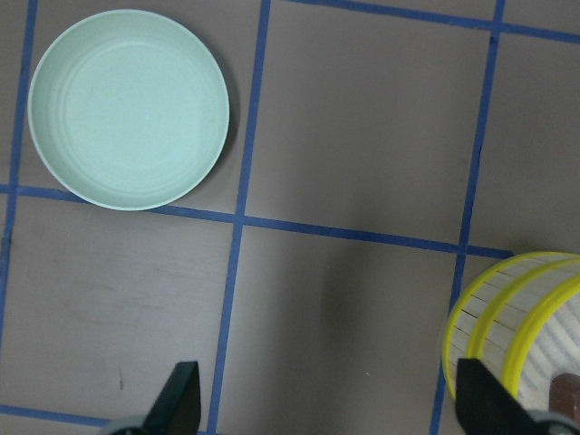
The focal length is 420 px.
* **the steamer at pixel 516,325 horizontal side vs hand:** Right.
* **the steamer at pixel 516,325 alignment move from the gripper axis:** Right by 6.8 inches, then down by 2.0 inches.
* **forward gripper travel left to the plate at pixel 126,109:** 11.7 inches.
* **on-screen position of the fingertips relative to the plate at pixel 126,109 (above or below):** Below.
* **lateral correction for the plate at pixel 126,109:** Left by 7.4 inches.
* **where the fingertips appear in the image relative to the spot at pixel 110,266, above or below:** Below.
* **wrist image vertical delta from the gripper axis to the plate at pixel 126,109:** Up by 5.6 inches.
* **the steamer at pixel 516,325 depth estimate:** 13.6 inches.
